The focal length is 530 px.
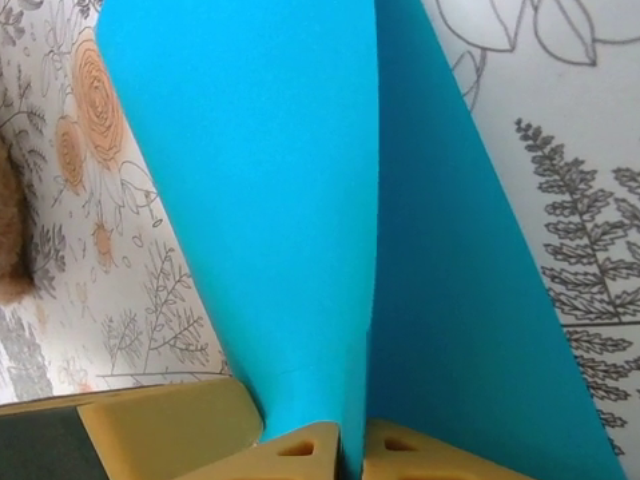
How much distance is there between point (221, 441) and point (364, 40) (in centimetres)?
9.6

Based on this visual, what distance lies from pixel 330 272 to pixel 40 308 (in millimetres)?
257

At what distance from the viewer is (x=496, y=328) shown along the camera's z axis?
7.8 centimetres

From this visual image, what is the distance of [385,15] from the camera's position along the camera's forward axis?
3.17 inches

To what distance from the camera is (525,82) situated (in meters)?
0.07

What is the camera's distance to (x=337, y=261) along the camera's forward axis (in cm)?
10.2

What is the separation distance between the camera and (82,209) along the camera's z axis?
0.21 meters

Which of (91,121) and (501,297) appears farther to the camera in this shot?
(91,121)

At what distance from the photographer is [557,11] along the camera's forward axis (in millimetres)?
63

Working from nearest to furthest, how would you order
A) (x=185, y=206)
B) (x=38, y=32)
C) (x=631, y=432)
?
1. (x=631, y=432)
2. (x=185, y=206)
3. (x=38, y=32)

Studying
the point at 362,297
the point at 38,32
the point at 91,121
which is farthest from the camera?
the point at 38,32

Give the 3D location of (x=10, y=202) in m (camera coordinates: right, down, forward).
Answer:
(-0.150, -0.018, 0.261)

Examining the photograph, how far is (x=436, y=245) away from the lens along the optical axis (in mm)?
82

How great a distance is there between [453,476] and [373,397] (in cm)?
2.8

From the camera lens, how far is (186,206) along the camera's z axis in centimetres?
14.1

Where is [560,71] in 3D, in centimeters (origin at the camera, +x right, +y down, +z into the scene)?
(3.0, -2.1, 6.5)

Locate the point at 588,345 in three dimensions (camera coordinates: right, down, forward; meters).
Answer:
(0.036, 0.014, 0.069)

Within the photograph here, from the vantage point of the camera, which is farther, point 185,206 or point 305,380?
point 185,206

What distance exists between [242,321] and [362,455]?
0.208 feet

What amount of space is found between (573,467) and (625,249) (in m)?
0.03

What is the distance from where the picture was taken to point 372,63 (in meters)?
0.08

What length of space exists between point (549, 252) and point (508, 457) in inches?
1.32

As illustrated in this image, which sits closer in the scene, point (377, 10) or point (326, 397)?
point (377, 10)
